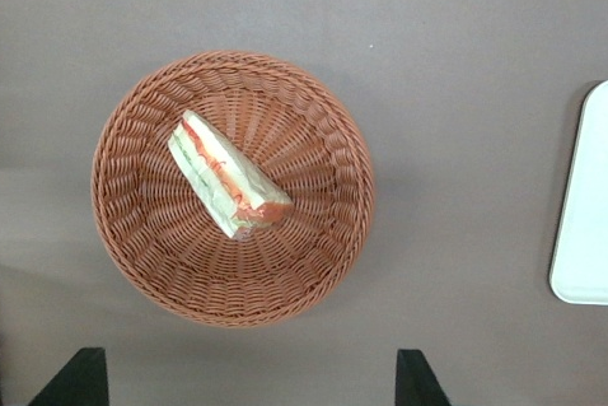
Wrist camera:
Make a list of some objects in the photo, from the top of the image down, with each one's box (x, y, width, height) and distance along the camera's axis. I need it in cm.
- brown wicker basket: [92, 51, 282, 276], 56.3 cm
- wrapped sandwich: [168, 111, 125, 128], 44.5 cm

